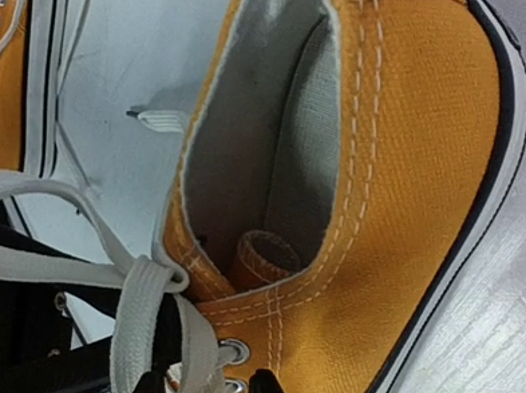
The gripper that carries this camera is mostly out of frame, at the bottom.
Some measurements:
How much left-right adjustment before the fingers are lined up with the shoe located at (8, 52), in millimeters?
144 mm left
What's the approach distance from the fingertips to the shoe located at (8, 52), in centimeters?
Around 24.2 cm
